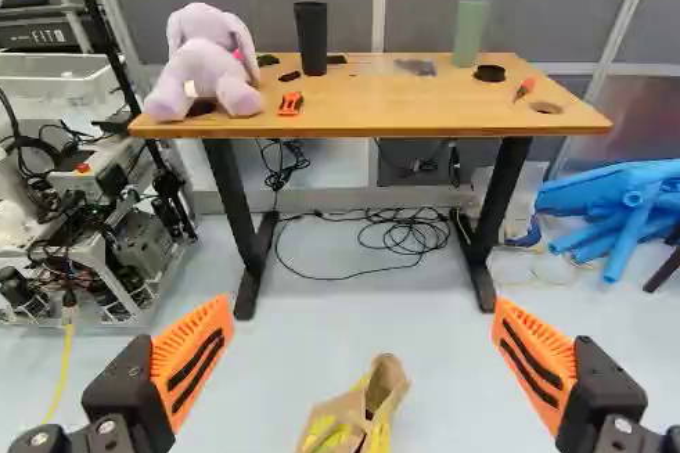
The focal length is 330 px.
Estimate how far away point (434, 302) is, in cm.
121.4
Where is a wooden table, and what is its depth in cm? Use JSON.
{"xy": [391, 105], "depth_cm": 77.9}
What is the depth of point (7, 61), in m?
0.927
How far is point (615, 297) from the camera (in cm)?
123.8
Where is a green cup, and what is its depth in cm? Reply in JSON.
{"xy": [470, 31], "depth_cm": 100.3}
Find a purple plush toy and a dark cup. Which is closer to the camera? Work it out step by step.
Purple plush toy: pixel (207, 64), depth ≈ 67.3 cm
Dark cup: pixel (310, 38), depth ≈ 86.0 cm
Comparison: 67.3 < 86.0
Closer to the camera: purple plush toy
